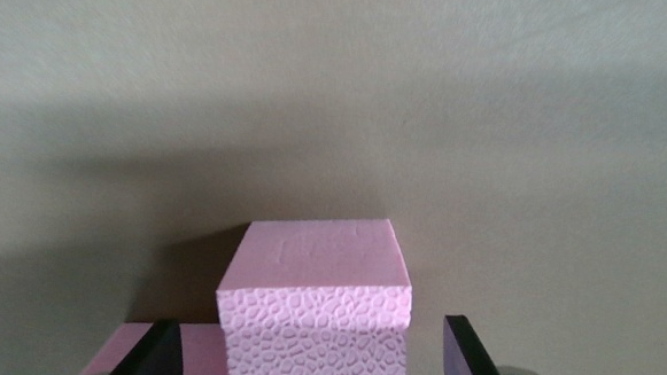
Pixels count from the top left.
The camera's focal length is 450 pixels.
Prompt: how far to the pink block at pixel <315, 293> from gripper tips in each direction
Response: 0.2 centimetres to the right / 2.5 centimetres up / 2.9 centimetres back

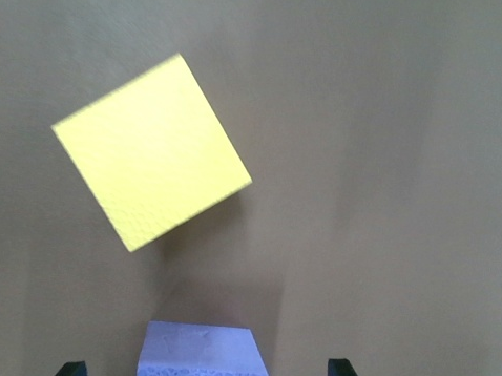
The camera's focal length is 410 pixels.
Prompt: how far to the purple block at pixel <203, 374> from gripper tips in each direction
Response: 0.3 centimetres to the left / 1.0 centimetres down / 1.4 centimetres forward

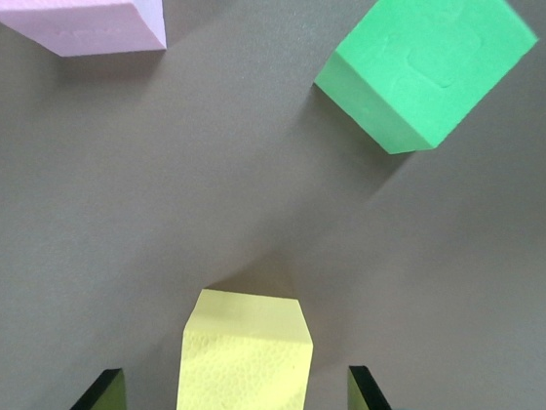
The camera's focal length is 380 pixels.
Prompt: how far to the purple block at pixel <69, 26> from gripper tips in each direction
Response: 7.6 centimetres to the left / 15.3 centimetres up / 2.4 centimetres forward

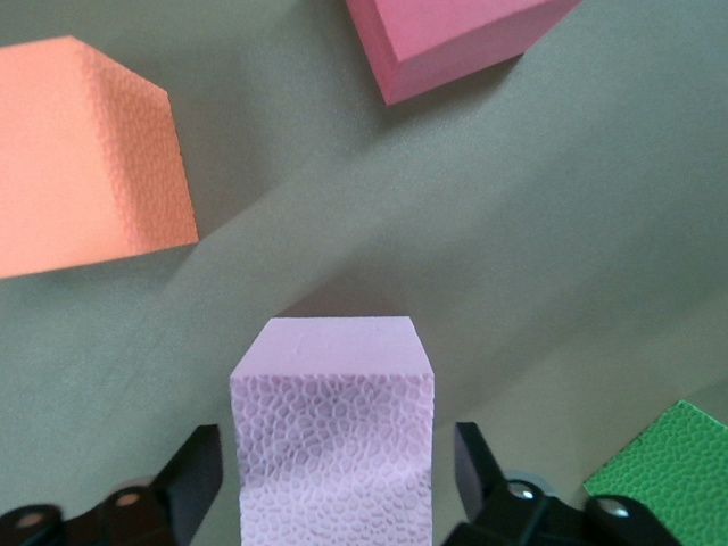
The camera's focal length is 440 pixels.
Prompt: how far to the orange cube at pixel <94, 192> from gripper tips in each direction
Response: 6.5 centimetres to the left / 8.7 centimetres up / 3.2 centimetres back

